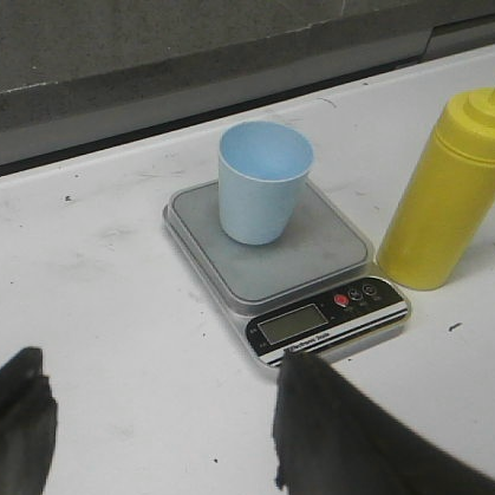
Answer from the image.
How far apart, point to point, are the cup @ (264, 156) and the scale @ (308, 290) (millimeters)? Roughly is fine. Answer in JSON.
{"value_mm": 116}
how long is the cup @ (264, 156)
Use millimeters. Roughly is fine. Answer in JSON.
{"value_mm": 100}
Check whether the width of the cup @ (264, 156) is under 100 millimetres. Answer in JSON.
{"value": true}
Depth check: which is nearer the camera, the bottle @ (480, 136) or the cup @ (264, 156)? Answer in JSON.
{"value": "bottle"}
